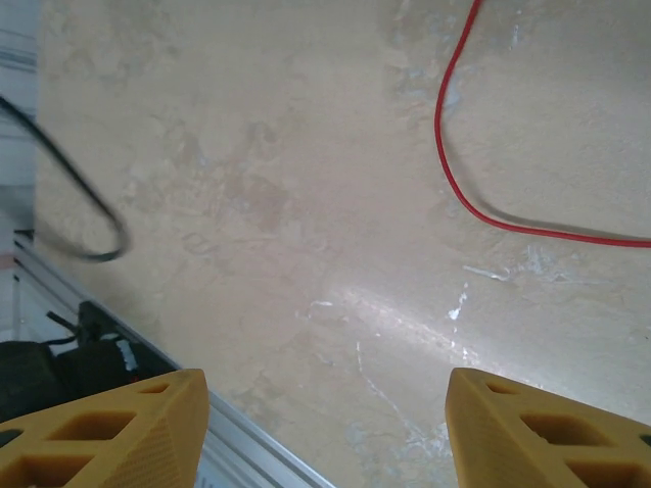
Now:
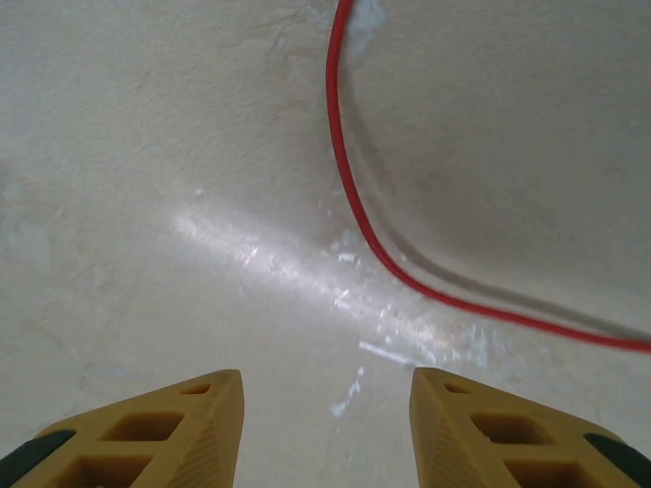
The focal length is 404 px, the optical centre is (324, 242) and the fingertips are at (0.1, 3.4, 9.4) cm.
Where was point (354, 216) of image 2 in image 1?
[453, 191]
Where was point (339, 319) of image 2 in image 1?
[449, 252]
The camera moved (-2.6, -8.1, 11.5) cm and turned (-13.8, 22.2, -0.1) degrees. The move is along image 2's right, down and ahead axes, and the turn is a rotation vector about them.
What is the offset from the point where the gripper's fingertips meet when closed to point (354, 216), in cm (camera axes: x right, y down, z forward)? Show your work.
Same point in image 1: (453, 191)
Lens distortion: small
Corrected for the turn = (453, 191) rotated by (13.8, -22.2, 0.1) degrees = (294, 91)
Disparity in y = 91 - 216 = -125 px
Pixels from centre = 91 - 242 = -151 px
Depth = (focal length · move down - pixels from centre · move ahead) / disparity = (404 · (-8.1) - (-151) · 11.5) / (-125) = (-3272.4 - (-1736.5)) / (-125) = -1535.9 / (-125) = 12.3 cm
Right of the camera = (x - centre x) · depth / focal length = (354 - 324) · 12.3 / 404 = 0.9 cm
Down from the camera = (y - centre y) · depth / focal length = (216 - 242) · 12.3 / 404 = -0.8 cm
From the fingertips = (right, down, depth) - fingertips = (0.9, -0.8, 12.3) - (0.1, 3.4, 9.4) = (0.8, -4.2, 2.9) cm
Would closing now pinch that exact spot? no
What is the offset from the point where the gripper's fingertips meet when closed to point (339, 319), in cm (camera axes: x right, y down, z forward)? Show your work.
Same point in image 1: (449, 252)
Lens distortion: small
Corrected for the turn = (449, 252) rotated by (13.8, -22.2, 0.1) degrees = (289, 154)
Disparity in y = 154 - 319 = -165 px
Pixels from centre = 154 - 242 = -88 px
Depth = (focal length · move down - pixels from centre · move ahead) / disparity = (404 · (-8.1) - (-88) · 11.5) / (-165) = (-3272.4 - (-1012)) / (-165) = -2260.4 / (-165) = 13.7 cm
Right of the camera = (x - centre x) · depth / focal length = (339 - 324) · 13.7 / 404 = 0.5 cm
Down from the camera = (y - centre y) · depth / focal length = (319 - 242) · 13.7 / 404 = 2.6 cm
From the fingertips = (right, down, depth) - fingertips = (0.5, 2.6, 13.7) - (0.1, 3.4, 9.4) = (0.4, -0.8, 4.3) cm
Would closing now pinch that exact spot? no
